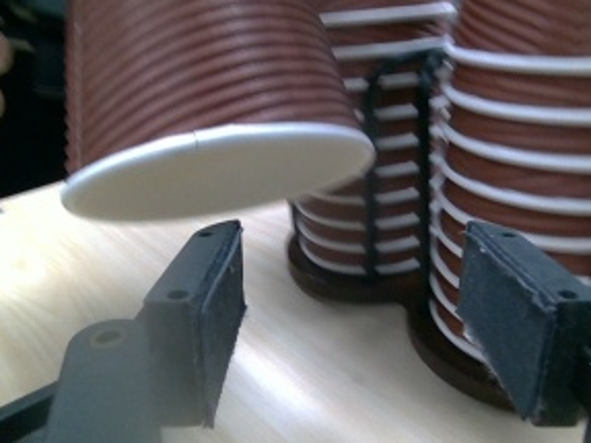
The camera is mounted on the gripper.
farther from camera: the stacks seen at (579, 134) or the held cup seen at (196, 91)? stacks
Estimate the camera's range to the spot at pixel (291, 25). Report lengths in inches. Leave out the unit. 4.5
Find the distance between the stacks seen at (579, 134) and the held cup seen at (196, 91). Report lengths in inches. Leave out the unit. 4.4
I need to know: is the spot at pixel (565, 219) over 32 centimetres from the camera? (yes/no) no
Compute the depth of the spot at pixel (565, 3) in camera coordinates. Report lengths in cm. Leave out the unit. 11.9
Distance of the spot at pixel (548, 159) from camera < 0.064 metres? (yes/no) no
